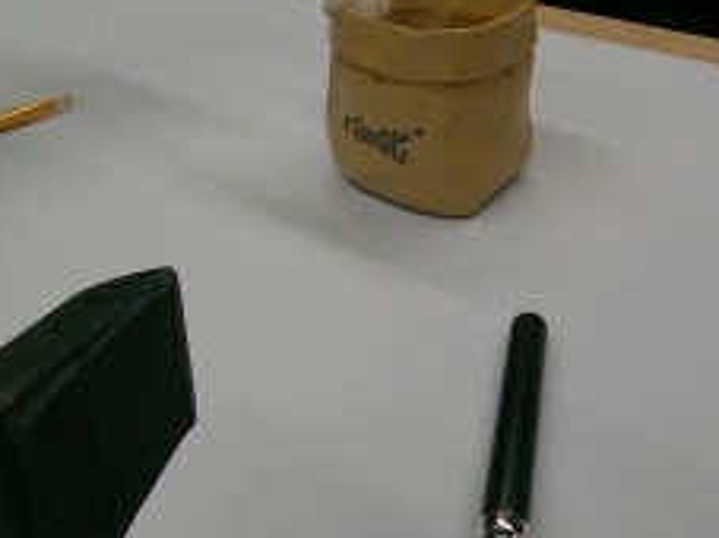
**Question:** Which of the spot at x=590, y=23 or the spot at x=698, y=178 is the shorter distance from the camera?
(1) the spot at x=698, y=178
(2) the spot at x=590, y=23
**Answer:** 1

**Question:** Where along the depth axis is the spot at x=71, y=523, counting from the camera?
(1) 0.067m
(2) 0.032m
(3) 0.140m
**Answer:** 1

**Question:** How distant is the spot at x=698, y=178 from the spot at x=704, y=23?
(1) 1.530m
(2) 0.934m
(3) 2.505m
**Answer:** 1

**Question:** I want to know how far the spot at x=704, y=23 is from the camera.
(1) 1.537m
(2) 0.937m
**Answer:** 1

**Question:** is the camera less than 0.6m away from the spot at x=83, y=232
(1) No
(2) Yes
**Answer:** 2

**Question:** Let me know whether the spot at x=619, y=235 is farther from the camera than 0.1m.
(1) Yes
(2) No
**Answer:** 1

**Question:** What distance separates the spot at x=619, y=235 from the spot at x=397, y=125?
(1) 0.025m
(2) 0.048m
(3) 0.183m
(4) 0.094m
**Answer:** 4

